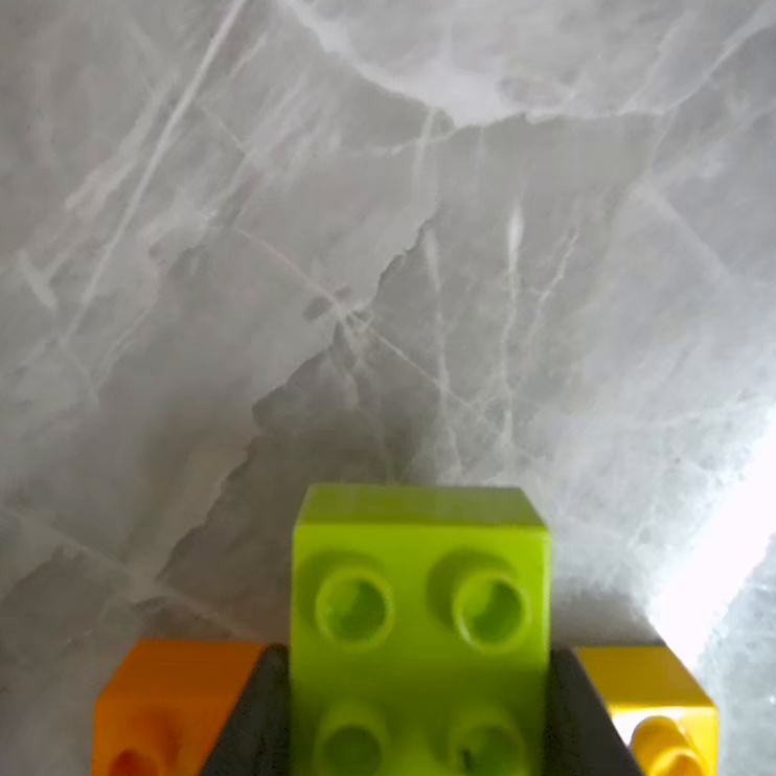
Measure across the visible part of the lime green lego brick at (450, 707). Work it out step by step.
Real size ≈ 3.0 cm
Opposite edges: (293, 706), (541, 708)
Size in the image = √((541 - 293)² + (708 - 706)²) = 248 px
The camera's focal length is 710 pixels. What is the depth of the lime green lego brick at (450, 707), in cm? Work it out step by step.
Distance from the camera = focal length · real size / size in the image = 710 · 3.0 / 248 = 8.6 cm
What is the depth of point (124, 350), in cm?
12.6
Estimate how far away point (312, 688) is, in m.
0.084
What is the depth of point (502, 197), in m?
0.128
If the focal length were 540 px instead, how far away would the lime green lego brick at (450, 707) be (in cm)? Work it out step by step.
Distance from the camera = focal length · real size / size in the image = 540 · 3.0 / 248 = 6.5 cm
